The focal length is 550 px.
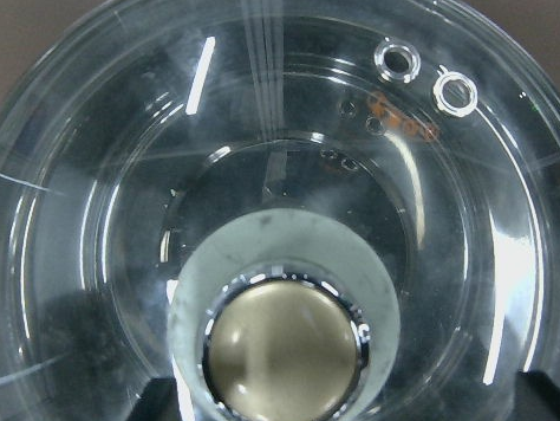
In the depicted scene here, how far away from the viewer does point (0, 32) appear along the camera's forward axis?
0.328 metres

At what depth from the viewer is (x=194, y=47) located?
20.9 centimetres

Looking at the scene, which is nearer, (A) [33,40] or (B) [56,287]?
(B) [56,287]

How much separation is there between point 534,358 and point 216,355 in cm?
13.6

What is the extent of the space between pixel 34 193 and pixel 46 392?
7.6 cm

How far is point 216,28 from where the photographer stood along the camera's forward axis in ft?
0.673

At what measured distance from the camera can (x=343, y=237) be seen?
166mm

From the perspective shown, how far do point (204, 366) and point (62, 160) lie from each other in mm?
110

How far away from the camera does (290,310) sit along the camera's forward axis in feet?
0.459

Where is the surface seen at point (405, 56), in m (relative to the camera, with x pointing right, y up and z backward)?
(0.047, 0.057, -0.200)

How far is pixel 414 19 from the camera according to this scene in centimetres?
19.4

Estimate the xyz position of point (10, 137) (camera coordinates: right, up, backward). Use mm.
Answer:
(-96, 26, -199)

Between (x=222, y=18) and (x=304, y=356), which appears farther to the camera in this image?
(x=222, y=18)

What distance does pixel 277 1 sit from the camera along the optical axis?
19.9 cm

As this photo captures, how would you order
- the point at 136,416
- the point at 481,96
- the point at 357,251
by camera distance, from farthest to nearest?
the point at 481,96
the point at 357,251
the point at 136,416

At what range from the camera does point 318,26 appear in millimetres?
204

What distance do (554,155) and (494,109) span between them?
0.027 metres

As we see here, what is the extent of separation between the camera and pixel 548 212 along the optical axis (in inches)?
7.95

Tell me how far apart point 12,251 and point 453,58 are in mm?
178

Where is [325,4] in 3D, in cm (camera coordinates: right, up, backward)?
(1.7, 7.5, -19.8)

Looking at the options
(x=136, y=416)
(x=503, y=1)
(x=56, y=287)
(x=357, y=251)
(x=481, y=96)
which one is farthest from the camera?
(x=503, y=1)

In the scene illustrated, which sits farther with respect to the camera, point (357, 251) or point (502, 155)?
point (502, 155)
